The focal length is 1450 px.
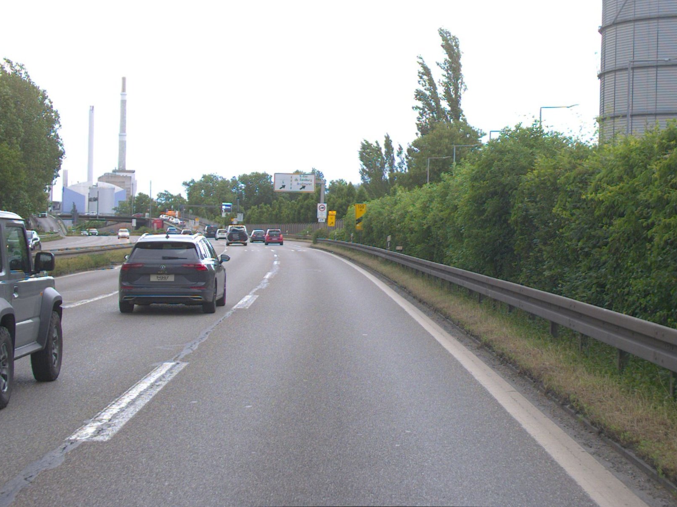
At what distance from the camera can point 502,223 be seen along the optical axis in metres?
27.2

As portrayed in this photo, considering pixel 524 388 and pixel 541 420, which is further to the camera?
pixel 524 388

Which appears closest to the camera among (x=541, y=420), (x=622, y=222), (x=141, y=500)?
(x=141, y=500)

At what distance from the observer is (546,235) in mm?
23507

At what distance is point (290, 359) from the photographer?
56.5 ft

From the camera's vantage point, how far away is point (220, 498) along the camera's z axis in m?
8.32

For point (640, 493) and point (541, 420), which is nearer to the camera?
point (640, 493)

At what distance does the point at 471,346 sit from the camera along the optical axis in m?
19.6

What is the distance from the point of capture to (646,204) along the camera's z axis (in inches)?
570

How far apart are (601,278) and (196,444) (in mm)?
8609

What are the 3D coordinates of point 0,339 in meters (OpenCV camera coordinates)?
(-2.71, 0.69, 11.67)

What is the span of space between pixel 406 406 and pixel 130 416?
98.2 inches

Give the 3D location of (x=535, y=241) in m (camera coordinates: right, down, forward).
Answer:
(3.26, -0.20, 24.00)

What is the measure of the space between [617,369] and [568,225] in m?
7.34

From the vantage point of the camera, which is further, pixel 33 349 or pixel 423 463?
pixel 33 349

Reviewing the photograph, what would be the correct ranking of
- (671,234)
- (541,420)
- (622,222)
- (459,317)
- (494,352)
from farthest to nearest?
(459,317) → (494,352) → (622,222) → (671,234) → (541,420)

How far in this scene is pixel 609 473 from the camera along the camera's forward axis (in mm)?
9263

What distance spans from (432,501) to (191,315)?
59.9 ft

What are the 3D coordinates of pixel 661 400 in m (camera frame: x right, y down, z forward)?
(2.53, 1.15, 11.34)

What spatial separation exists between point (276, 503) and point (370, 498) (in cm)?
58

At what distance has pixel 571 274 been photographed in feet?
64.3

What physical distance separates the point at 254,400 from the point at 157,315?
13.0 m

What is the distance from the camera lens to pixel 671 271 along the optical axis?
13755 mm
